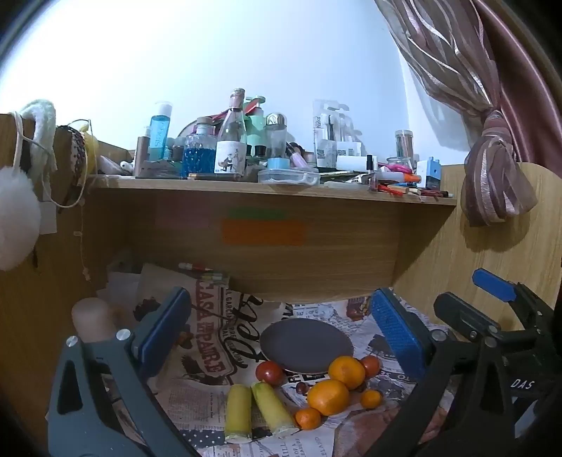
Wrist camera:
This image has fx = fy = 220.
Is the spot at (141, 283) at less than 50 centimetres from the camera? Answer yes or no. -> Yes.
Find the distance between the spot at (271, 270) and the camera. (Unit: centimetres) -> About 55.3 centimetres.
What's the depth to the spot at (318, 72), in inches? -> About 19.7 inches.
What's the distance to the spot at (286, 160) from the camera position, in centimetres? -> About 32.2 centimetres.
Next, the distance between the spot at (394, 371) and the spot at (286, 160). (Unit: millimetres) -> About 445 millimetres.
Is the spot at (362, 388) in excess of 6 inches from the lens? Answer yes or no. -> Yes.
